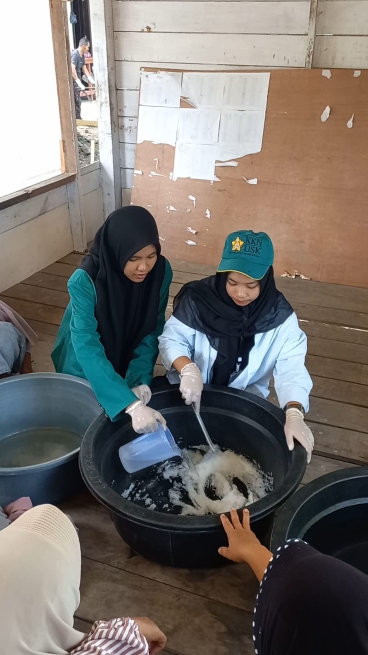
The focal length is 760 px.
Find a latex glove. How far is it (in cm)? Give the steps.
Pixel: (299, 431)
Endpoints: (289, 409), (310, 461)
Span in pixels = √((310 - 289)² + (461 - 409)²) = 56 px
Actual span ≈ 16.7 cm
Distance from the camera = focal length · actual span / span in pixels = 760 · 16.7 / 56 = 226.6 cm
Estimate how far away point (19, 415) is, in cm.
273.2
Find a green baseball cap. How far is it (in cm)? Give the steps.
Pixel: (247, 254)
Endpoints: (221, 259), (273, 249)
Span in pixels = √((273 - 221)² + (259 - 249)²) = 53 px
Actual span ≈ 15.9 cm
Distance from the camera = focal length · actual span / span in pixels = 760 · 15.9 / 53 = 228.0 cm
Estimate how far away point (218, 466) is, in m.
2.546
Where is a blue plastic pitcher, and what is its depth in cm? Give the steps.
Pixel: (148, 450)
Endpoints: (120, 461), (174, 440)
Span in pixels = √((174 - 120)² + (461 - 440)²) = 58 px
Actual span ≈ 18.4 cm
Distance from the camera = focal length · actual span / span in pixels = 760 · 18.4 / 58 = 241.1 cm
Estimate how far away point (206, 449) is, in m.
2.636
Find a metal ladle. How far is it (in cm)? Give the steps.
Pixel: (204, 429)
Endpoints: (192, 403), (214, 450)
Span in pixels = √((214 - 192)² + (450 - 403)²) = 52 px
Actual span ≈ 17.3 cm
Distance from the camera = focal length · actual span / span in pixels = 760 · 17.3 / 52 = 252.8 cm
